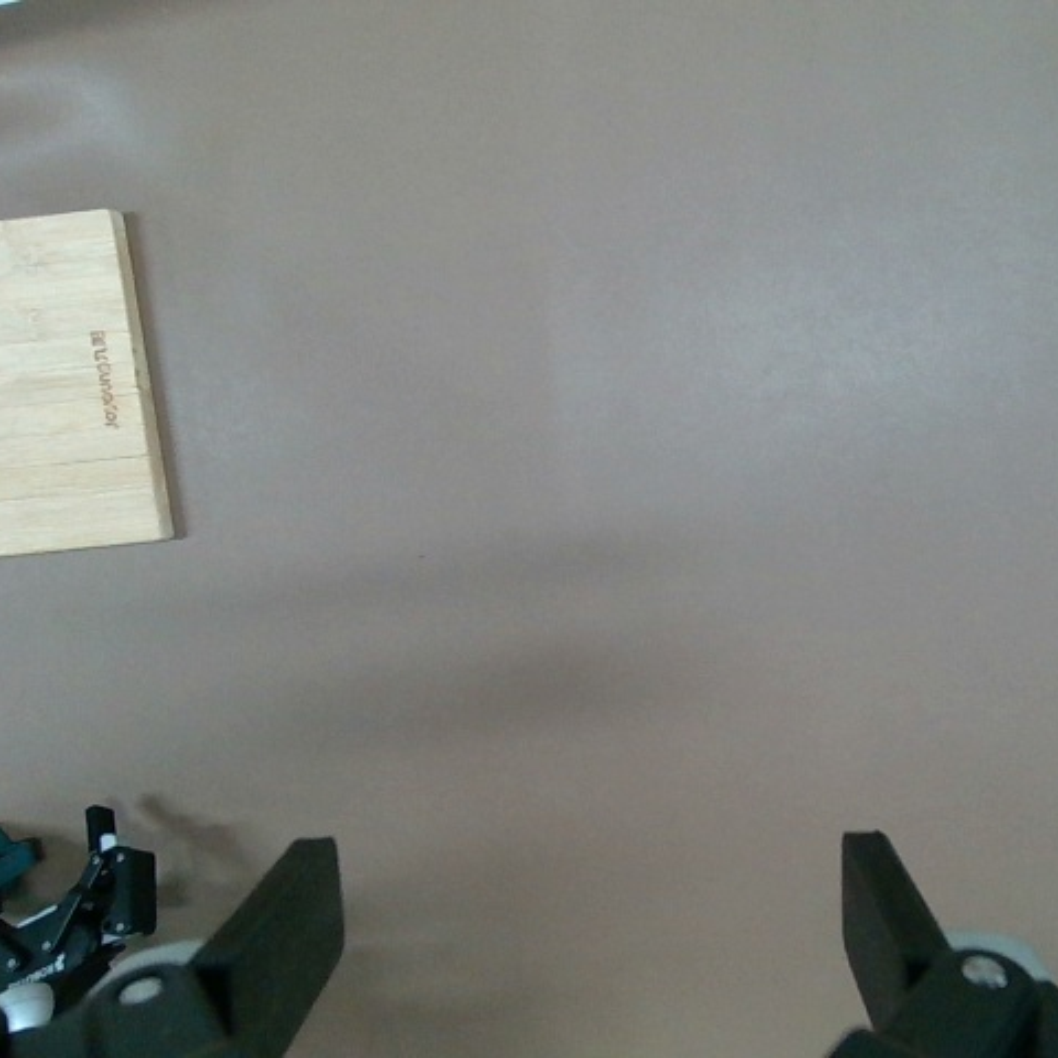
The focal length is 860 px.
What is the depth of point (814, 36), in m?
0.57
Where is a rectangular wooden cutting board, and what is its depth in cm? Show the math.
Pixel: (51, 441)
Edges: (24, 218), (57, 549)
Apparent size = sqrt((57 - 24)^2 + (549 - 218)^2) = 333 px
Actual size: about 23.7 cm
Distance from the camera = focal length * actual size / apparent size = 860 * 23.7 / 333 = 61.2 cm
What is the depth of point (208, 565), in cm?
63.8
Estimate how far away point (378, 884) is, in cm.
66.2
